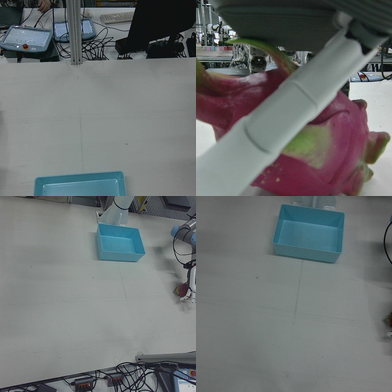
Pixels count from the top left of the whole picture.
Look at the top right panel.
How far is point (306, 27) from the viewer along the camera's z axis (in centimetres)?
8.8

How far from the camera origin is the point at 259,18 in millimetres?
83

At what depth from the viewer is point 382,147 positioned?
147 millimetres

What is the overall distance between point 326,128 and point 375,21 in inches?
2.41

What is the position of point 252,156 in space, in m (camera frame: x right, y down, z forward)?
(-0.014, 0.020, 0.064)

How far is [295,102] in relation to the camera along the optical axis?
2.65 inches

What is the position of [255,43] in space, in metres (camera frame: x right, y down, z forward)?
(-0.020, -0.028, 0.098)

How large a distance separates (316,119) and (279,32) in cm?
5.0

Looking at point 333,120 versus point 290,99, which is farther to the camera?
point 333,120

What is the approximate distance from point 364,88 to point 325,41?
18.03 inches

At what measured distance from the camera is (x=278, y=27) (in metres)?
0.09

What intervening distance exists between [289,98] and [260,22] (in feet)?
0.14

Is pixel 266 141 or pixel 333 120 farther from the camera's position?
pixel 333 120

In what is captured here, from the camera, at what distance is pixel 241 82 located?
0.329 ft

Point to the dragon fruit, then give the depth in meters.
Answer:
(327, 155), 0.111 meters

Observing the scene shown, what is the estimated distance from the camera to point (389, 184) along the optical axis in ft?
0.57

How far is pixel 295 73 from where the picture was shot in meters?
0.07

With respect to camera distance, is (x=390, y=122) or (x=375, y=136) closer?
(x=375, y=136)
